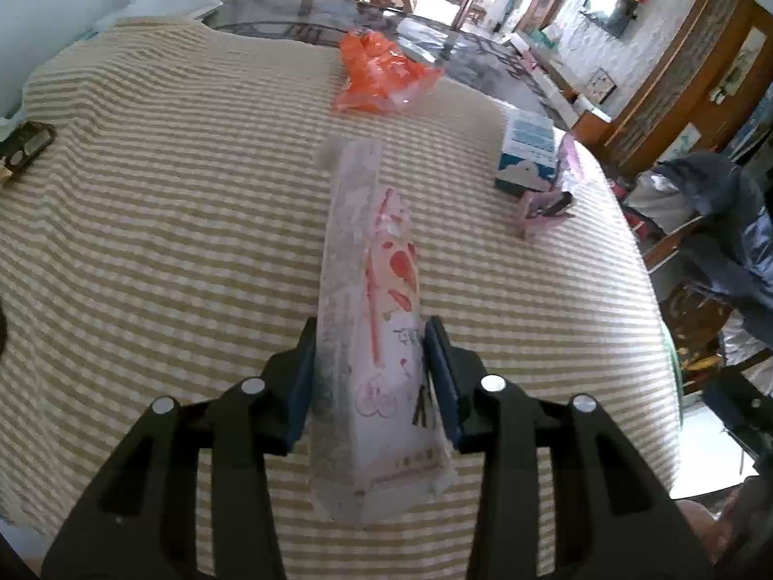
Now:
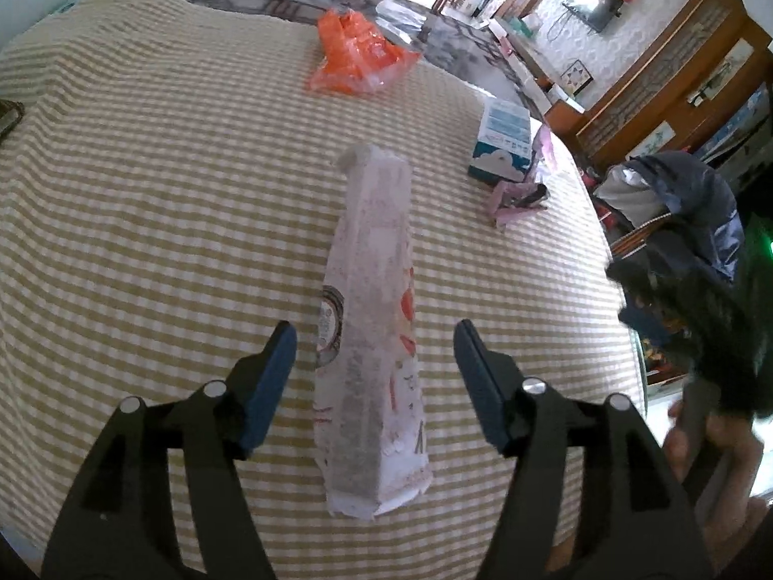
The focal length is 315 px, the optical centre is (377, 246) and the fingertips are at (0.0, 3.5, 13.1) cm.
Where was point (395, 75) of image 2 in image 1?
[418, 93]
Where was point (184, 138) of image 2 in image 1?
[215, 159]
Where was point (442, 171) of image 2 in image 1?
[469, 184]
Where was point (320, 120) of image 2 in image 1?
[347, 139]
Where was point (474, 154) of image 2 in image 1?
[500, 166]
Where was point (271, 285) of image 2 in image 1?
[301, 299]
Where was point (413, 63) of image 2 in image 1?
[436, 80]
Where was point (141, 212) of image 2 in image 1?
[173, 228]
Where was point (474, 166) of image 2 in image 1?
[500, 178]
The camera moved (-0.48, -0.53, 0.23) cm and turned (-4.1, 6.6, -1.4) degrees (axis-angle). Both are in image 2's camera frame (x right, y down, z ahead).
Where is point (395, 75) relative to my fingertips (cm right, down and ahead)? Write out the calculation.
Same point in image 1: (418, 93)
Lens distortion: too large to triangulate
Depth: about 27.1 cm
Right of the camera: about 1.7 cm
Down from the camera: about -16.4 cm
Offset = (right, down, depth) - fingertips = (1.7, -16.4, 27.1) - (0.0, 3.5, 13.1) = (1.7, -19.9, 14.0) cm
If I closed now, would that point be between the fingertips? no
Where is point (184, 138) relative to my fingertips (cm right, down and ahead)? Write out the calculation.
Same point in image 1: (215, 159)
Lens distortion: too large to triangulate
Depth: about 18.0 cm
Right of the camera: about -13.5 cm
Down from the camera: about -7.5 cm
Offset = (right, down, depth) - fingertips = (-13.5, -7.5, 18.0) - (0.0, 3.5, 13.1) = (-13.5, -11.0, 4.9) cm
If I closed now, would that point be between the fingertips? no
